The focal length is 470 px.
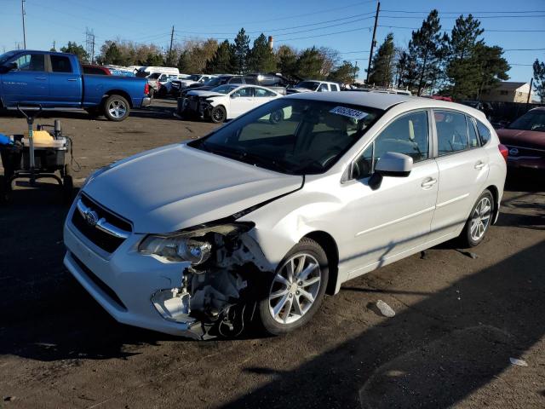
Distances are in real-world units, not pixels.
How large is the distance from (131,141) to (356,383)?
10320 millimetres

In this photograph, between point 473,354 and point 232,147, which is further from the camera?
point 232,147

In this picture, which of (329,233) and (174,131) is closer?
(329,233)

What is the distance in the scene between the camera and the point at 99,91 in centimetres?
1486

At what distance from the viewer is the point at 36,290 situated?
380cm

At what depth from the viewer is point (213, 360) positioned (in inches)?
123

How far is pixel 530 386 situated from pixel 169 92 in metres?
35.2

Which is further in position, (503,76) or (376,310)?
(503,76)

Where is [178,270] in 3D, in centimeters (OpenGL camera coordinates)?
(-58, -41, -288)

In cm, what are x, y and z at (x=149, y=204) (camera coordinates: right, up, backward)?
(-81, 0, -308)

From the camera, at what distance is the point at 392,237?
4.11 metres

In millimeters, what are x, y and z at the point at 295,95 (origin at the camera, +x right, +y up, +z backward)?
(248, 1161, -4945)

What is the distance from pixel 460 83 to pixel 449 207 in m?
52.2

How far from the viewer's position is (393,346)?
3453mm

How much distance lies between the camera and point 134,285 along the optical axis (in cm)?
288

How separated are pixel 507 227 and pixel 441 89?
5124 centimetres

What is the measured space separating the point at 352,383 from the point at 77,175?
6393 millimetres

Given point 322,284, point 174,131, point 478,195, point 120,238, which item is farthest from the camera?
point 174,131

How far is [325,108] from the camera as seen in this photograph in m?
4.41

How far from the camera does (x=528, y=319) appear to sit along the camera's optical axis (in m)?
4.02

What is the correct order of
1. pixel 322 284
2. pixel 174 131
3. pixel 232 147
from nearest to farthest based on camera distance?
pixel 322 284 → pixel 232 147 → pixel 174 131

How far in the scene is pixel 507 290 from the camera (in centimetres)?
459

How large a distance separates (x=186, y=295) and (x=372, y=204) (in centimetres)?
170
